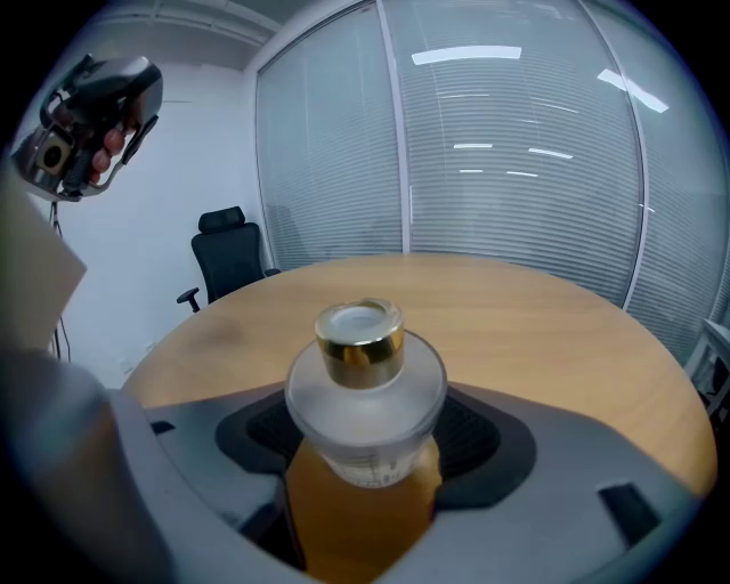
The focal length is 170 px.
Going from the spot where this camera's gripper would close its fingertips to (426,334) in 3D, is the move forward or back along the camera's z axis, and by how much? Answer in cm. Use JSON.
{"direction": "forward", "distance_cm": 9.1}

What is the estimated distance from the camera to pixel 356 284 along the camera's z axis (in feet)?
1.27

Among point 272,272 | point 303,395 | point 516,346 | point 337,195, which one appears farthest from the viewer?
point 272,272

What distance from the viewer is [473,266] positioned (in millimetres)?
482

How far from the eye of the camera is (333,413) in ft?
0.18

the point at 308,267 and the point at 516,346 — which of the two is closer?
the point at 516,346

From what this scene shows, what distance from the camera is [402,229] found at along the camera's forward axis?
73.2cm

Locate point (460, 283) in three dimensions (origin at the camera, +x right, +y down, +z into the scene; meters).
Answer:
(0.202, -0.025, 0.348)

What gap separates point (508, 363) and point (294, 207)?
119.7 centimetres

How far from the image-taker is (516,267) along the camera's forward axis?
463 millimetres

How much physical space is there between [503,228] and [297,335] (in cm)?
76.5

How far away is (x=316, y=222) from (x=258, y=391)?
40.33 inches

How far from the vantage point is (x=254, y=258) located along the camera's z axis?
1149 millimetres

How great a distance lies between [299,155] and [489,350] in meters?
1.21

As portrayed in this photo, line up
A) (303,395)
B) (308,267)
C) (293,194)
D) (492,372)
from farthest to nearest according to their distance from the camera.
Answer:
(293,194) → (308,267) → (492,372) → (303,395)

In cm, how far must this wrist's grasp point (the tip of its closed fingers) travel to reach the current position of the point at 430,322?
14.8

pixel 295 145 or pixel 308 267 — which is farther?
pixel 295 145

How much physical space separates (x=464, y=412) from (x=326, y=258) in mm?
1029

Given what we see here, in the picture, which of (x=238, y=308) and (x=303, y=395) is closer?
(x=303, y=395)

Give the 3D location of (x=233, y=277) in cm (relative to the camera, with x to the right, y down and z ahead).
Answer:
(-99.5, -12.7, 108.5)

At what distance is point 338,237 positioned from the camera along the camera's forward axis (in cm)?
91.4

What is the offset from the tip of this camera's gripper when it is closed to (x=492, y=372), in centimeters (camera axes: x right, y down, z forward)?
(12.3, 1.9, 2.4)

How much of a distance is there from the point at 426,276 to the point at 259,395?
0.41 m

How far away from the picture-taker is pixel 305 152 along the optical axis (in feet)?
2.56

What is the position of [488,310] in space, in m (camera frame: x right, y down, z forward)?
(0.187, 0.025, 0.232)

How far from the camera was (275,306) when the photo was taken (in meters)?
0.31

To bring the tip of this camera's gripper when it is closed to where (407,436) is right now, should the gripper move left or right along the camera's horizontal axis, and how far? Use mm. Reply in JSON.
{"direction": "right", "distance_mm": 21}
